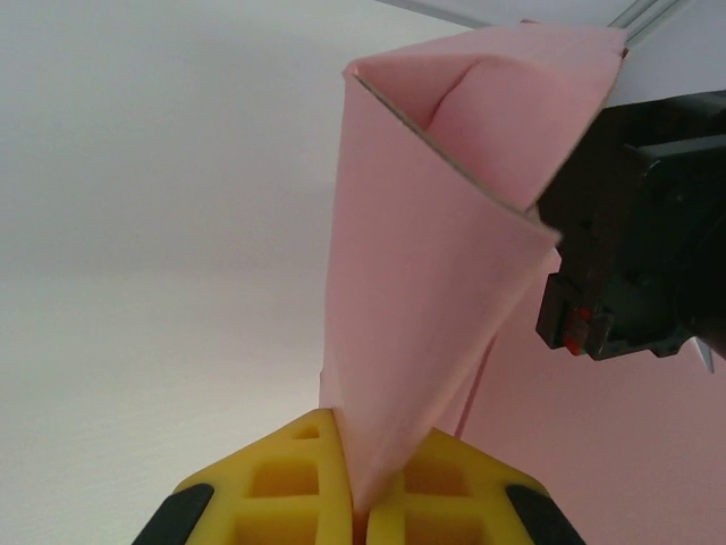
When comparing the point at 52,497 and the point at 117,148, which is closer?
the point at 52,497

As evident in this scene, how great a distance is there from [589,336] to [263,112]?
1.023ft

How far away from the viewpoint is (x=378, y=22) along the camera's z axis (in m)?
0.467

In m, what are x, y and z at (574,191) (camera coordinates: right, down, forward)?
(0.073, -0.028, 0.151)

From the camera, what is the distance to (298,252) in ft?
1.108

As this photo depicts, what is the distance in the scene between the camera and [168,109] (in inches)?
12.95

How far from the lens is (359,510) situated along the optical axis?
6.2 cm

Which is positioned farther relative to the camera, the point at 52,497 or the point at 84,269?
the point at 84,269

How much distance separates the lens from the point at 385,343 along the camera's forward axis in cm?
6.6

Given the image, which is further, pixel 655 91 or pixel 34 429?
pixel 655 91

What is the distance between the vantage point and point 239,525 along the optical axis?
58 millimetres

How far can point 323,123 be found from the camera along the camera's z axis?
390 millimetres

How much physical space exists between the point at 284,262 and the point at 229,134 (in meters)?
0.111

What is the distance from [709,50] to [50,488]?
80.1 cm

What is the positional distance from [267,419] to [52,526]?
12.0 cm

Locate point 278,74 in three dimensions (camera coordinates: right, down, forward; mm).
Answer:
(-71, -172, 386)

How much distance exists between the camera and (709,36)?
56.6 centimetres
